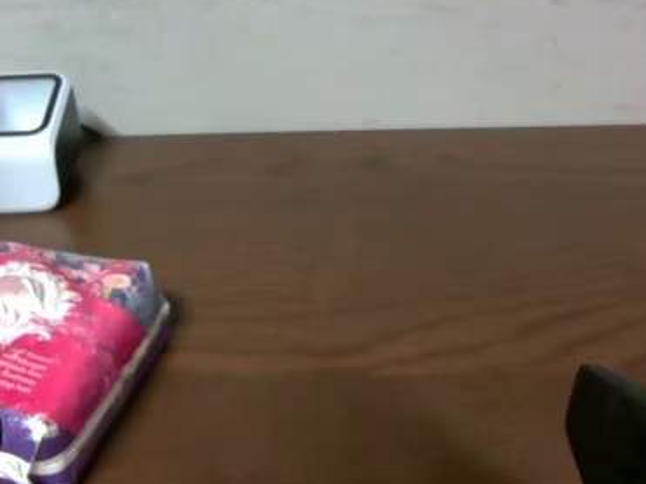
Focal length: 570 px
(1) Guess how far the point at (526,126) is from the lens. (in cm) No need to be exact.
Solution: 63 cm
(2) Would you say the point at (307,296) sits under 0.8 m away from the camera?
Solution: yes
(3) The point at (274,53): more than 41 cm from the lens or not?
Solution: yes
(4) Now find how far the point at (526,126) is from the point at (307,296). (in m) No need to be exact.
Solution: 0.37 m
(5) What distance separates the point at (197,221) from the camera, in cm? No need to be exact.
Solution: 45 cm
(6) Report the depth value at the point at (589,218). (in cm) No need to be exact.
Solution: 47 cm
